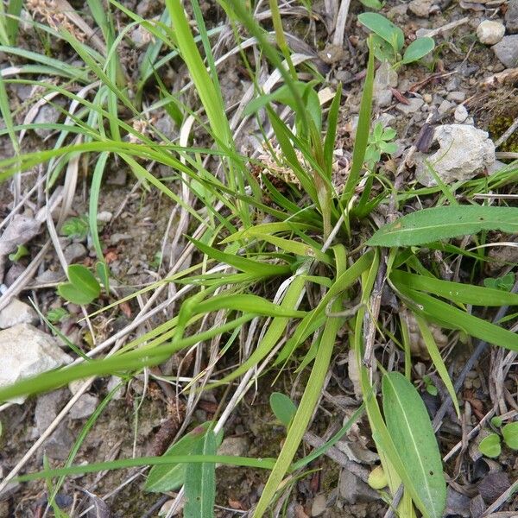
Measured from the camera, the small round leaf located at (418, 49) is 37 cm away.
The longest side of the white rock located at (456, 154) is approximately 4 cm.
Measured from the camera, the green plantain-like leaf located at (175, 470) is 34 cm away.
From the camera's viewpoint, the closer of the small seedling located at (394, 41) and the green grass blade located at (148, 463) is the green grass blade.
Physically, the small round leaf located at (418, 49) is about 2 cm in length.
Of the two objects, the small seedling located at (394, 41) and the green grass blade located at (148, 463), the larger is the green grass blade.
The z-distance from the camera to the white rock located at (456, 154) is 34 cm.
